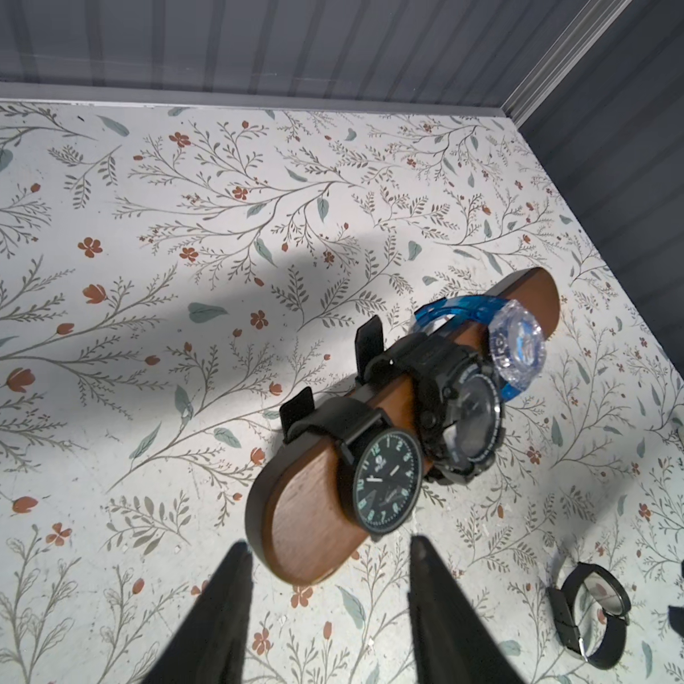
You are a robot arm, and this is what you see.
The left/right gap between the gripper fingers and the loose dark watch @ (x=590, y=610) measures 25 cm to the right.
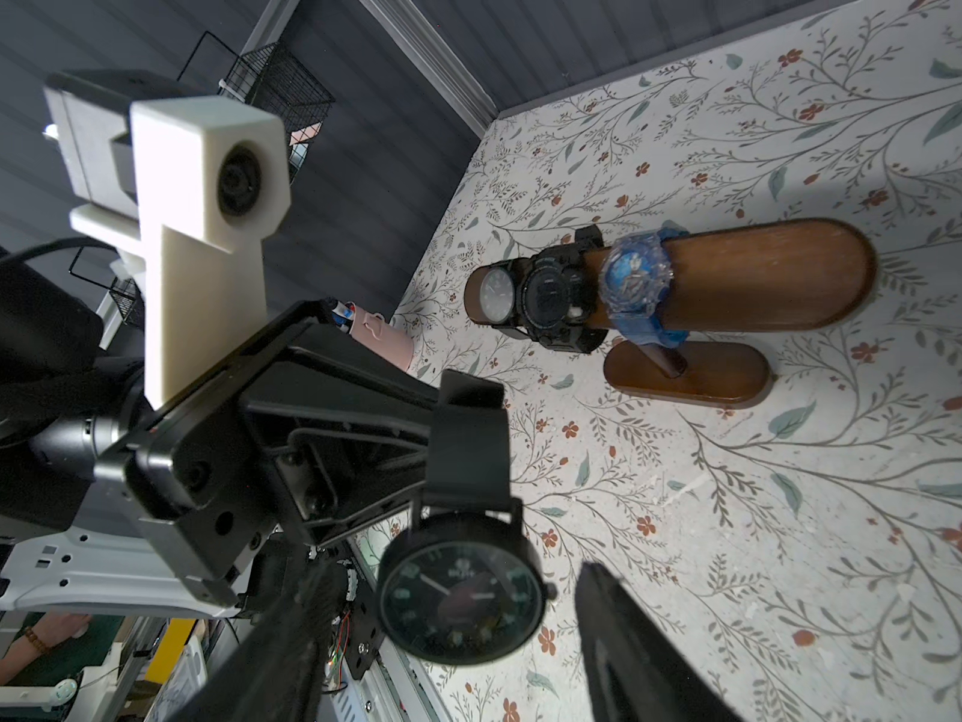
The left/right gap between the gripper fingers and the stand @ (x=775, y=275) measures 14 cm to the right.
